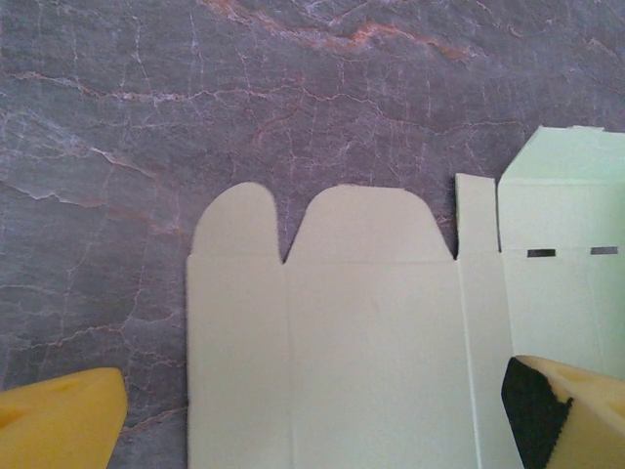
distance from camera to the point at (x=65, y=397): 0.075 m
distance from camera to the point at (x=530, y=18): 0.266 m
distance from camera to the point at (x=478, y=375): 0.211 m
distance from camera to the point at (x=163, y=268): 0.149 m
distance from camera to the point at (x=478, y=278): 0.219 m
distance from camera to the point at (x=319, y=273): 0.177 m
